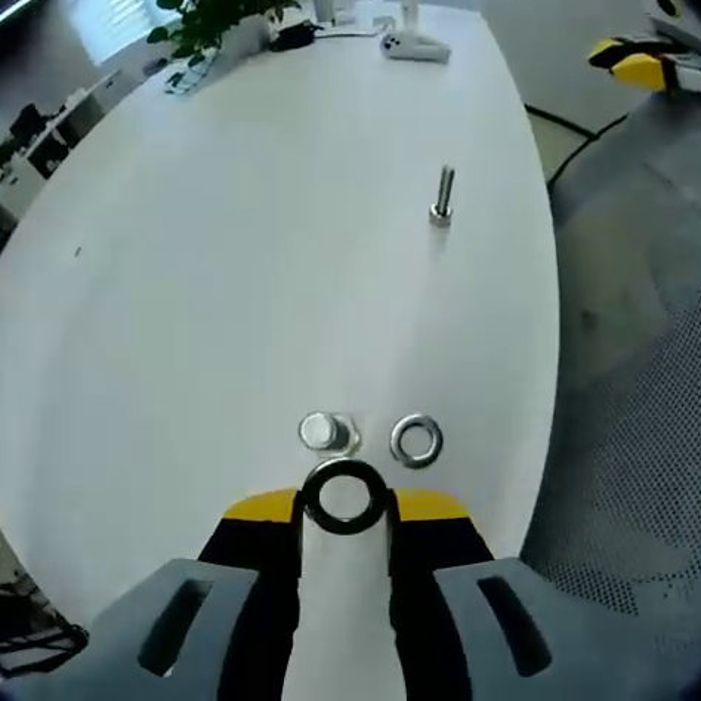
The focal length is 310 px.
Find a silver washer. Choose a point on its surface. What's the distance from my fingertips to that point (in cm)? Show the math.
Where the fingertips would meet: at (332, 472), depth ≈ 12.4 cm
Silver washer: at (413, 420), depth ≈ 20.9 cm
Ahead = object depth − fingertip depth = 20.9 − 12.4 = 8.5 cm
Right of the fingertips ≈ 5.4 cm
Down from the fingertips ≈ -0.3 cm
Total distance = √(ahead² + right² + down²) = √(8.5² + 5.4² + (-0.3)²) = 10.1 cm
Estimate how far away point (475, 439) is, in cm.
20.0
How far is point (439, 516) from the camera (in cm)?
8.2
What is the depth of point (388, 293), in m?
0.242
